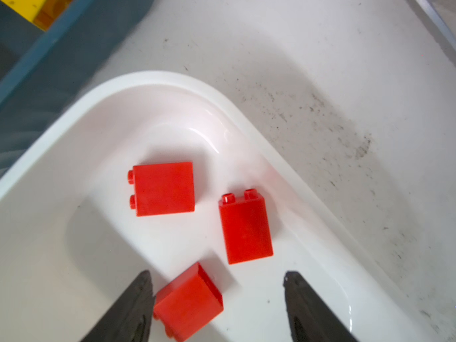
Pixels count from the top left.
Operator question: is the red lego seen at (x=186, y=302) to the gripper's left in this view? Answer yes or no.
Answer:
Yes
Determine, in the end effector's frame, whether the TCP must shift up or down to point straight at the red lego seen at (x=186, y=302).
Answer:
It's down in the gripper's frame.
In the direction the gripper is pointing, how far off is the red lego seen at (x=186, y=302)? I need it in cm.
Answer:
I'd say 3.4 cm.
